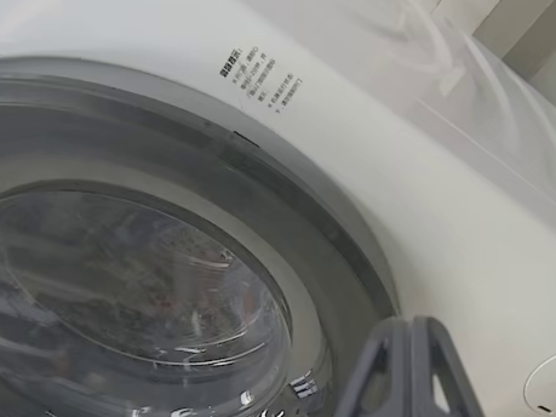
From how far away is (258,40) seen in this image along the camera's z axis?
35.8 centimetres

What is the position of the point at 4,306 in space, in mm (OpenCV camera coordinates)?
(-229, 85, 548)

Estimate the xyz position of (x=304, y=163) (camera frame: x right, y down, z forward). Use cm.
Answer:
(1.8, -2.8, 38.1)

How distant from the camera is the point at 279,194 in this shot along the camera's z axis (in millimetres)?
364

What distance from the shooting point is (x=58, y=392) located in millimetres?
584

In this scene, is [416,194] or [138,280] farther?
[138,280]

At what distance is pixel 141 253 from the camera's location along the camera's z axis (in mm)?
498

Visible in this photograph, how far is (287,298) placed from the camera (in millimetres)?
428

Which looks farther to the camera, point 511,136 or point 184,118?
point 511,136

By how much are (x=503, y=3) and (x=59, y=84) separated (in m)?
0.97

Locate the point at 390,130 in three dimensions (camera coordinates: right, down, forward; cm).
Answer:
(7.1, -4.9, 37.4)

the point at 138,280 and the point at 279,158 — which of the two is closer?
the point at 279,158

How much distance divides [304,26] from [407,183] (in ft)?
0.39

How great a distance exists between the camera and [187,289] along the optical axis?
1.702ft

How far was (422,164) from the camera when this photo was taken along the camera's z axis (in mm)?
383

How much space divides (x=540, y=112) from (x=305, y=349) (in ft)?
1.21

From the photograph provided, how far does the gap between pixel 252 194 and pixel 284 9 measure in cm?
11.5

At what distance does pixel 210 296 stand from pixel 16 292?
0.16m

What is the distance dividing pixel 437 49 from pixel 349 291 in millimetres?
254

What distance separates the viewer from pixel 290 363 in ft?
1.59

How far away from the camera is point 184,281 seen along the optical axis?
0.51m
